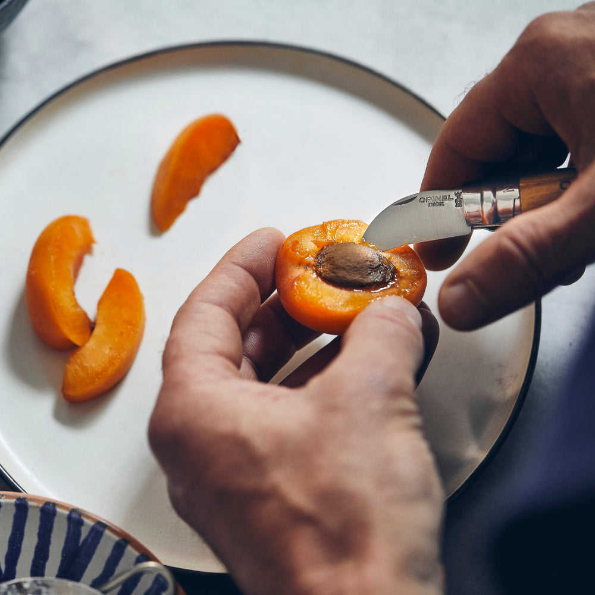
The metal bolster ring at (490, 204) is at a depth of 24.1 cm.
The metal bolster ring at (490, 204) and the apricot slice at (341, 275) sit about 5.0 cm from each other.
The estimated depth of the apricot wedge at (58, 282) from the camera is 29.0 cm.
The camera depth at the apricot slice at (341, 275) is 25.0 cm.
